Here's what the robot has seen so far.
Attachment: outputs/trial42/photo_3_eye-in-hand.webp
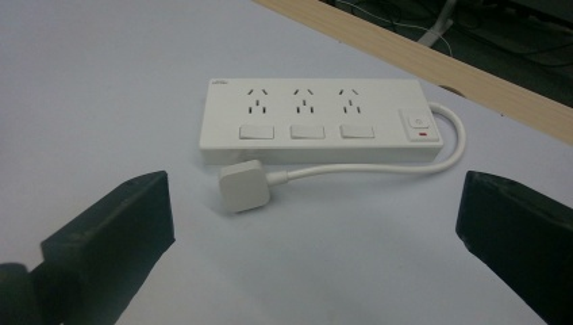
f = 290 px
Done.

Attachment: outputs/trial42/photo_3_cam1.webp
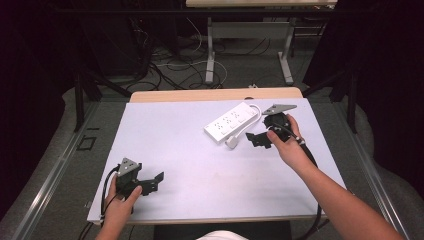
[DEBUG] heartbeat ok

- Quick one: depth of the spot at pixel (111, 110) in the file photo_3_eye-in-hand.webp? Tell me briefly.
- It's 298 mm away.
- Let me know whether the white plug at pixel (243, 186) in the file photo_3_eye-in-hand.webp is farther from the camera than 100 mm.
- yes
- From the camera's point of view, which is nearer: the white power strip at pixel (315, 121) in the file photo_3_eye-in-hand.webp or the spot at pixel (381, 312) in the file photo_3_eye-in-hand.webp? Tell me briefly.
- The spot at pixel (381, 312) in the file photo_3_eye-in-hand.webp is nearer.
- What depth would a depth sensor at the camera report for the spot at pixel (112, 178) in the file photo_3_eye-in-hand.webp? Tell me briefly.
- Maybe 255 mm.
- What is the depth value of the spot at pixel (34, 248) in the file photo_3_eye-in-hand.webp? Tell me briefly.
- 219 mm, roughly.
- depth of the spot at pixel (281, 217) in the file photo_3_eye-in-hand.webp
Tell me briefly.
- Its depth is about 240 mm.
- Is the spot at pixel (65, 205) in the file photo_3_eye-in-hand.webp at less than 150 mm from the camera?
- no
